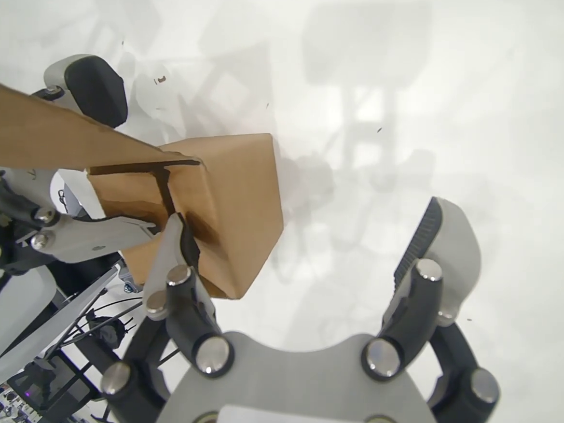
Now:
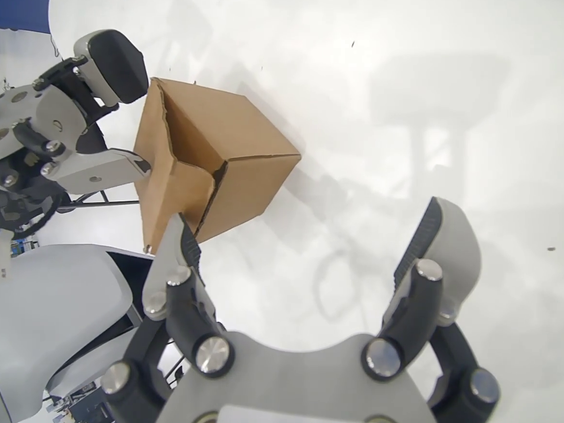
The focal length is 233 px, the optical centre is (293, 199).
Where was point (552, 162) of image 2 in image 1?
[497, 284]
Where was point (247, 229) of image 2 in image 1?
hidden
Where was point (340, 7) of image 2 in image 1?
[382, 89]
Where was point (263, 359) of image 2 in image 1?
on the gripper
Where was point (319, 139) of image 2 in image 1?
[319, 209]
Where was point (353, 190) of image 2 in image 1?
[341, 259]
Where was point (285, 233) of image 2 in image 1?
[262, 272]
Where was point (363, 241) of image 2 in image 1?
[337, 296]
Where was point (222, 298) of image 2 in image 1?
hidden
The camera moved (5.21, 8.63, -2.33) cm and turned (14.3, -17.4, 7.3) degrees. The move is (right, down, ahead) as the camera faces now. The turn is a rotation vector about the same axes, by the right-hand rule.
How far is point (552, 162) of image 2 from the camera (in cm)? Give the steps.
In image 1: (497, 284)
Lens distortion: too large to triangulate
Estimated depth ≈ 11.2 cm
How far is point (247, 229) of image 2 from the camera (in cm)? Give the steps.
In image 1: hidden, so can't triangulate
Estimated depth ≈ 23.3 cm
